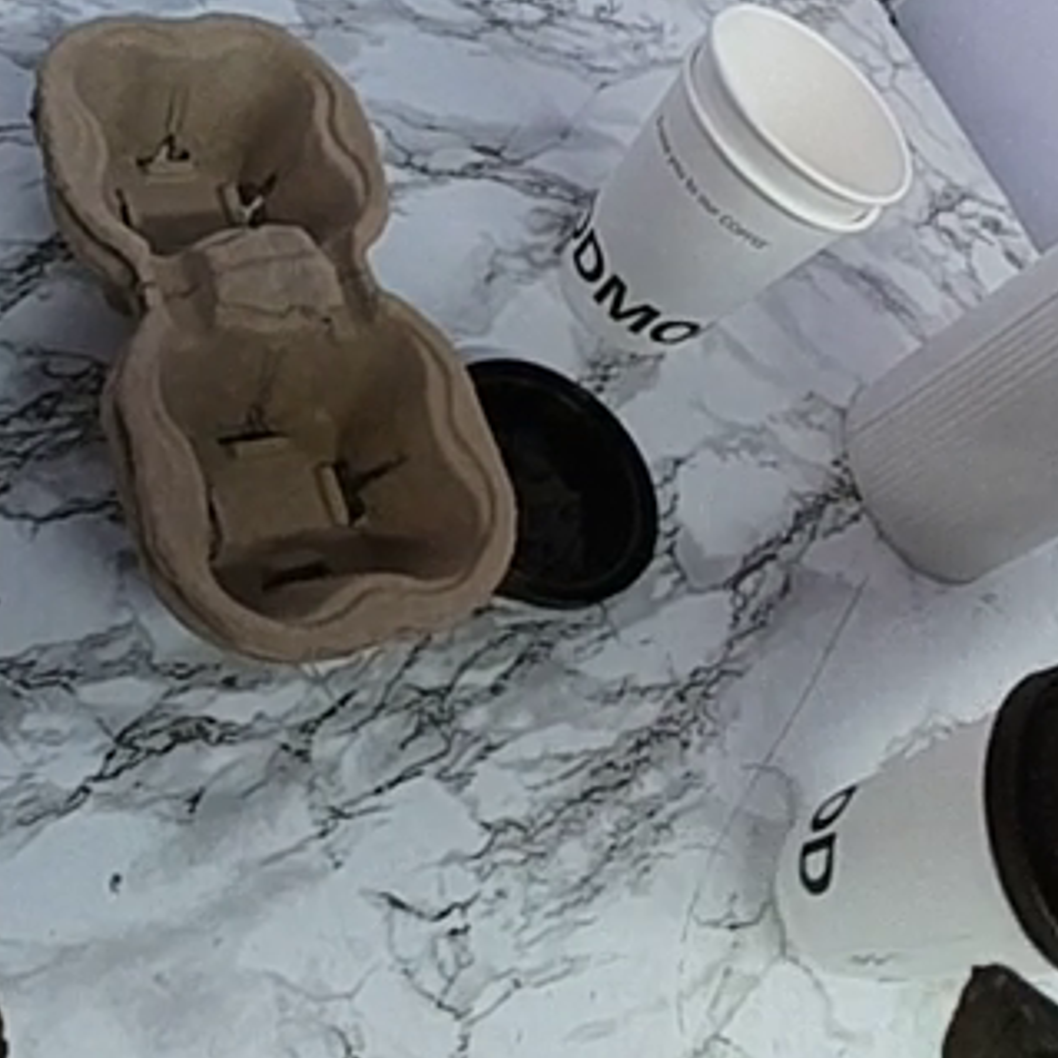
[request] Would you say the lidless white cup seen at x=767, y=157 is narrower than 10 cm?
[reply] yes
[request] With the black lid seen at x=585, y=489 as the reference, is the lidless white cup seen at x=767, y=157 to its left or right in the image?
[reply] right
[request] To get to the lidless white cup seen at x=767, y=157, does the black lid seen at x=585, y=489 need to travel up or down in the frame?
[reply] up
